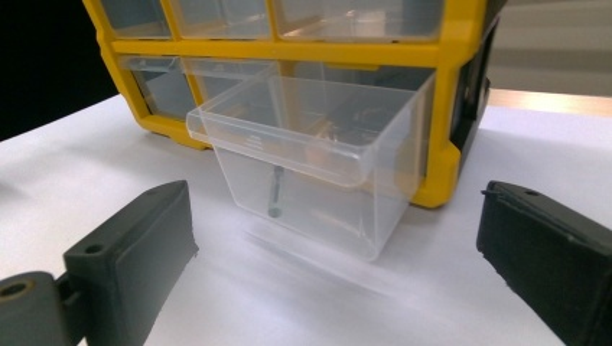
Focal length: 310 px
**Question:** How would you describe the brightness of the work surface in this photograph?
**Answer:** The work surface appears bright and well lit.

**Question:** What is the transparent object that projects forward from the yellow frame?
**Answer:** It is a clear plastic drawer that has been pulled out of a storage cabinet.

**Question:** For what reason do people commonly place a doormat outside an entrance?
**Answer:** People commonly use a doormat to wipe dirt and moisture from their shoes before entering.

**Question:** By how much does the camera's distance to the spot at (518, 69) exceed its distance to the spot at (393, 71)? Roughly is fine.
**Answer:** My estimate is 38 in.

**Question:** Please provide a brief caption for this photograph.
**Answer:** Robot gripper facing an open storage drawer

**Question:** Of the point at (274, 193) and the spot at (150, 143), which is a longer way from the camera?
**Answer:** It's the spot at (150, 143).

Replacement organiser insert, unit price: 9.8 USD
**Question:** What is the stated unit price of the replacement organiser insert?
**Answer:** 9.8 USD

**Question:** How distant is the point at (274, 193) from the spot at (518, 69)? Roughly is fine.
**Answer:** About 52 in.

